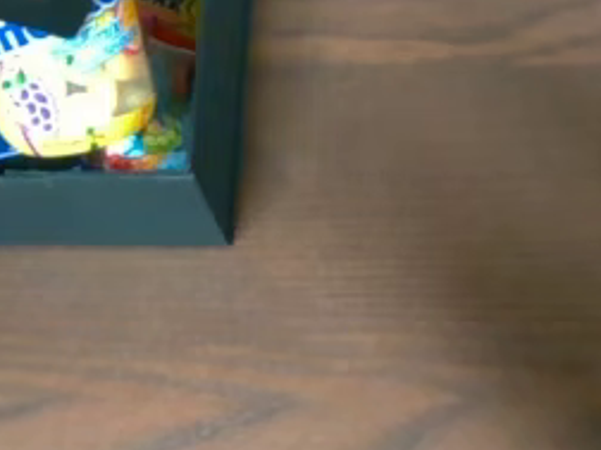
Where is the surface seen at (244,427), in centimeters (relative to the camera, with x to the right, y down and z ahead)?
(-2.5, 9.2, 34.6)

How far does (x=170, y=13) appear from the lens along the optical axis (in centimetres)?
38.6

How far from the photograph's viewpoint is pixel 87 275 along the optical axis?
0.38 meters

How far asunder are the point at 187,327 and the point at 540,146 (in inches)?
7.72

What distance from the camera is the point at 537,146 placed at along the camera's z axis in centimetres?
38.7

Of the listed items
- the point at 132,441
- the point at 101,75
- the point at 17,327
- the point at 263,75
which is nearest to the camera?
the point at 101,75

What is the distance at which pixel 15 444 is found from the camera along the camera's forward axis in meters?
0.35

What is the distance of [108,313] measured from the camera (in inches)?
14.74

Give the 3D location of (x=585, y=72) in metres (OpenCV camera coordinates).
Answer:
(0.148, -0.079, 0.402)

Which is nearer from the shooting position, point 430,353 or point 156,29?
point 430,353

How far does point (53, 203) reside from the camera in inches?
13.62

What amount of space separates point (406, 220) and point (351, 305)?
0.05 m

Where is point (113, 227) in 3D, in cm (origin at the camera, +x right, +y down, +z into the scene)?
(-8.6, 0.2, 36.5)

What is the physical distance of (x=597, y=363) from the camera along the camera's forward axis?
342 millimetres

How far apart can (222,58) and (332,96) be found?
0.07m

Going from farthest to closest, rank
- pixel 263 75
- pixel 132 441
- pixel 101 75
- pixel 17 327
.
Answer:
pixel 263 75 > pixel 17 327 > pixel 132 441 > pixel 101 75

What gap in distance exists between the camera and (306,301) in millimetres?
367

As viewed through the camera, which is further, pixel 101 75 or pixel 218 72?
pixel 218 72

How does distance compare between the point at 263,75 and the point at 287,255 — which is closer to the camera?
the point at 287,255

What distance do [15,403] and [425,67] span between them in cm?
26.4

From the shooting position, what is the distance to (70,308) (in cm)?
37.8

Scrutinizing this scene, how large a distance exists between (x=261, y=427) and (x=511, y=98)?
0.21 m

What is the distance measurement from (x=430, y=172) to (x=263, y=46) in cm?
11.6
